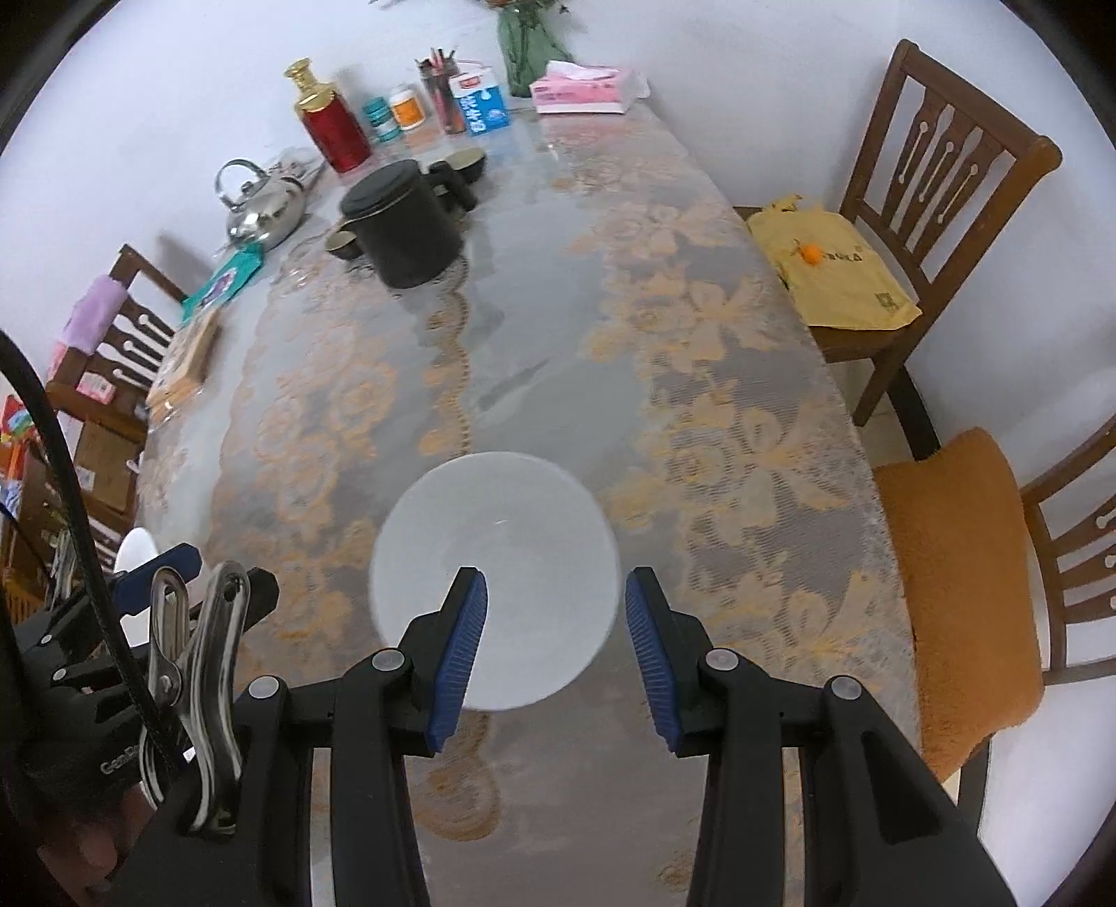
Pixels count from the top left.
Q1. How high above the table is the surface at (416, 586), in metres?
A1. 0.048 metres

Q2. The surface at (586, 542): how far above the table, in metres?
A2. 0.054 metres

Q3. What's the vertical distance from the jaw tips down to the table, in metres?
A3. 0.118 metres

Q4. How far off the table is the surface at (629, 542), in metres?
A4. 0.000 metres

